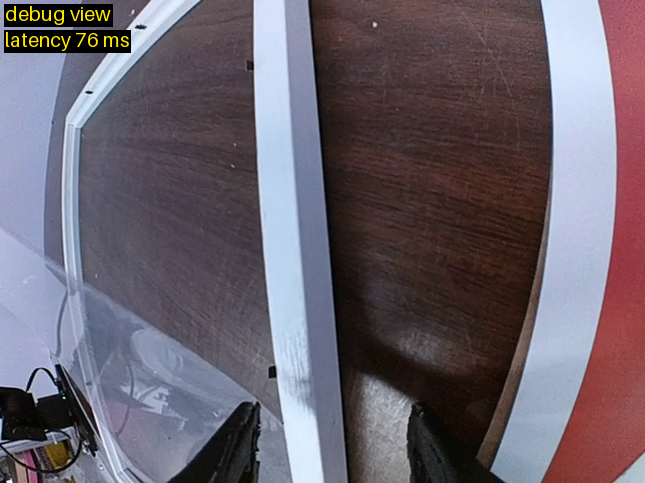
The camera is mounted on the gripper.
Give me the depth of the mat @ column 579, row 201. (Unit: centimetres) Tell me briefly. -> Maybe 6.6 cm.
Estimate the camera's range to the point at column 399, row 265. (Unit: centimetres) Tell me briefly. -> I'd estimate 9.7 cm.
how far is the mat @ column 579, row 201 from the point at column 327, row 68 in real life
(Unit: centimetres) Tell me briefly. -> Looks like 8.8 cm.
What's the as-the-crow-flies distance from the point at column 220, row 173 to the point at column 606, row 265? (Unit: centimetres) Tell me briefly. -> Straight line: 14.3 cm.
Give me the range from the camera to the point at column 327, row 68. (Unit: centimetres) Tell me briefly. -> Depth: 10.8 cm.
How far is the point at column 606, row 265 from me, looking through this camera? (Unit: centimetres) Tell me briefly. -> It's 6.2 cm away.
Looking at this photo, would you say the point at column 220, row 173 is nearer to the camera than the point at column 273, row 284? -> No
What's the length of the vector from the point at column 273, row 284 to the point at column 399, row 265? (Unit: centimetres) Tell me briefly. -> Best guess: 3.9 cm.
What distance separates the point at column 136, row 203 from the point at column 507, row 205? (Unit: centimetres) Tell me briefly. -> About 20.7 cm, straight-line.
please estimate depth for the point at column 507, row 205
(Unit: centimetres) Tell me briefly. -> Roughly 7.9 cm from the viewpoint.
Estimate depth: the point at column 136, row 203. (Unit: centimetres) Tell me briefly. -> That's 19.7 cm.
